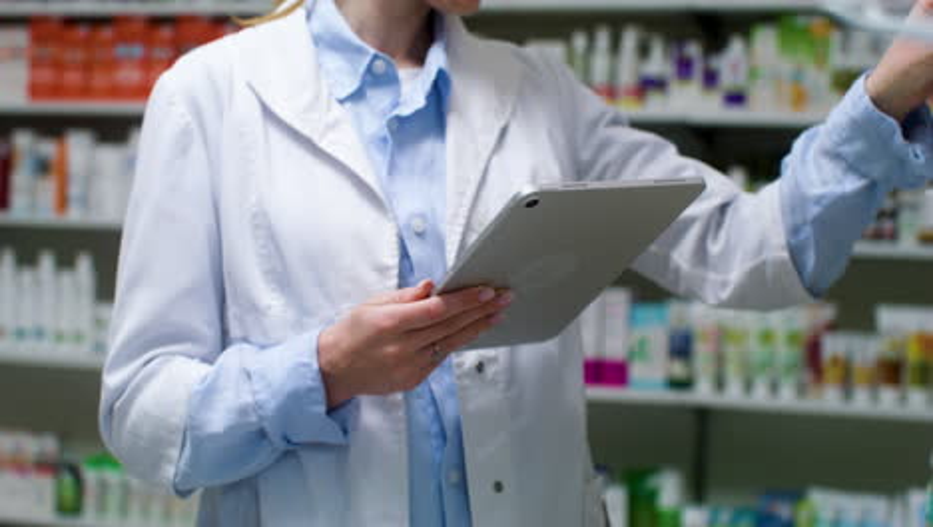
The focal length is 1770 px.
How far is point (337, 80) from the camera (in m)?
1.67
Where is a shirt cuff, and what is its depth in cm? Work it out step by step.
Position in the image: (296, 396)
Endpoints: (272, 348), (325, 444)
Apparent size = √((325 - 272)² + (444 - 348)²) = 110 px
Real size ≈ 9.5 cm
Distance = focal length × real size / apparent size = 1770 × 9.5 / 110 = 152.9 cm
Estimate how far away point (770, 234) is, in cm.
167.3
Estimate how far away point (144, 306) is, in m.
1.58
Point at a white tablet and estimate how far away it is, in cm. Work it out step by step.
Position in the image: (565, 250)
Endpoints: (437, 292), (700, 178)
Apparent size = √((700 - 437)² + (292 - 178)²) = 287 px
Real size ≈ 24.5 cm
Distance = focal length × real size / apparent size = 1770 × 24.5 / 287 = 151.1 cm
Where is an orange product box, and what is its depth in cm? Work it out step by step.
Position in the image: (44, 56)
Endpoints: (42, 98), (46, 16)
Apparent size = √((46 - 42)² + (98 - 16)²) = 82 px
Real size ≈ 14.0 cm
Distance = focal length × real size / apparent size = 1770 × 14.0 / 82 = 302.2 cm
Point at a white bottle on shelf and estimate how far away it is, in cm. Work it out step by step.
Position in the image: (46, 300)
Endpoints: (44, 352), (46, 250)
Apparent size = √((46 - 44)² + (352 - 250)²) = 102 px
Real size ≈ 17.3 cm
Distance = focal length × real size / apparent size = 1770 × 17.3 / 102 = 300.2 cm
